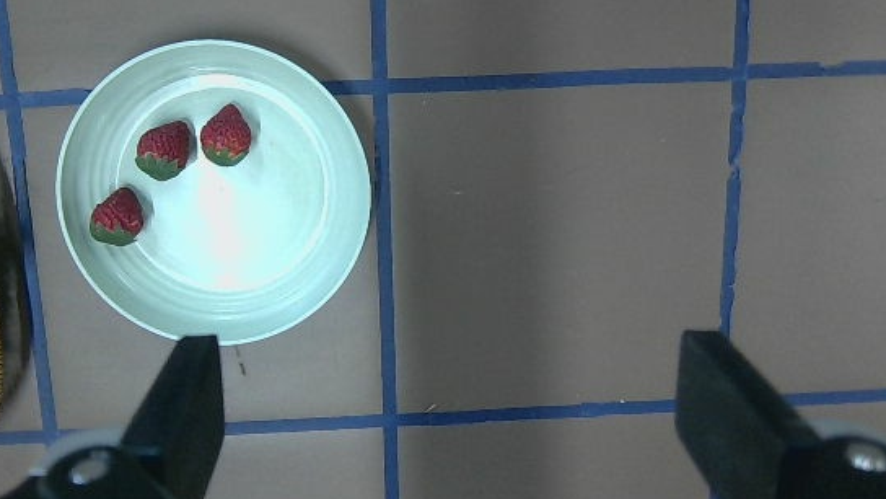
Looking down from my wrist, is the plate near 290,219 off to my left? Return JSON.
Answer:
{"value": true}
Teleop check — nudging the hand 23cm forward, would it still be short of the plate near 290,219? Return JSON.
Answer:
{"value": true}
